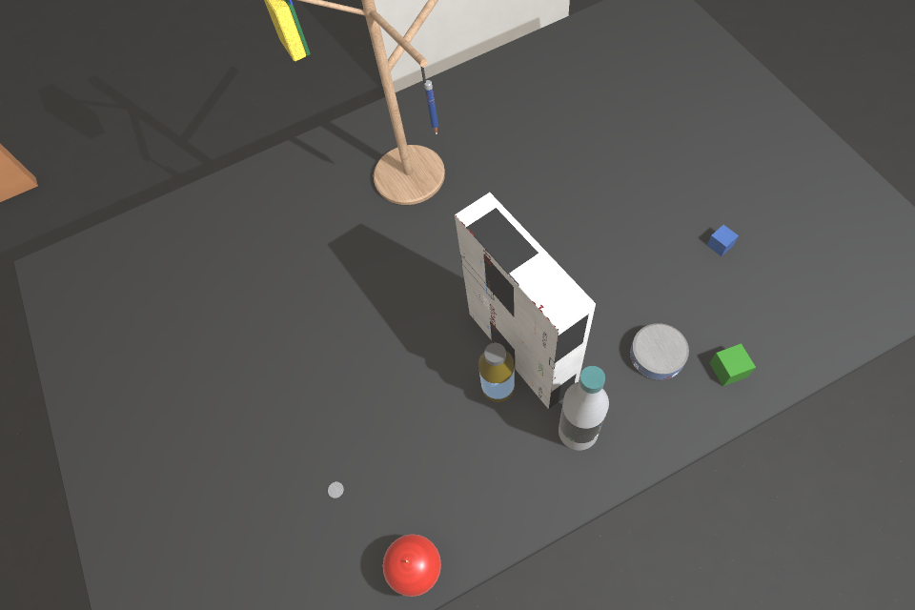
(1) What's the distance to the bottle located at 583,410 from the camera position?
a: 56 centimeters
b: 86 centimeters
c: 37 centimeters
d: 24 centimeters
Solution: b
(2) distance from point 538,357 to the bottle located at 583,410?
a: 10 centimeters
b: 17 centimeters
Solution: a
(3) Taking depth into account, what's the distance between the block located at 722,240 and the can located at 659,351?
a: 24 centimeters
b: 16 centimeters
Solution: a
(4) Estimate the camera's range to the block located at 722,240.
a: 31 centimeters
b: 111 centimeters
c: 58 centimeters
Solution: b
